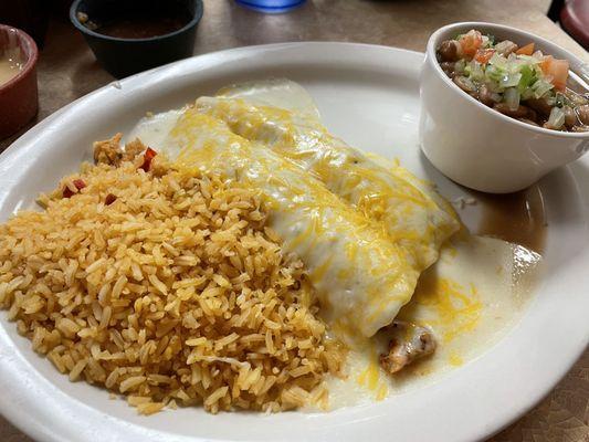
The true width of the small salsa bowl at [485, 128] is 0.08 metres.
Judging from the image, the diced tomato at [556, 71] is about 0.02 metres long.
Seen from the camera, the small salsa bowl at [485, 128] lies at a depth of 0.40 metres.
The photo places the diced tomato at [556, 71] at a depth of 0.41 metres.
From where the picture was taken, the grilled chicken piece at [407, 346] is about 0.36 metres away.
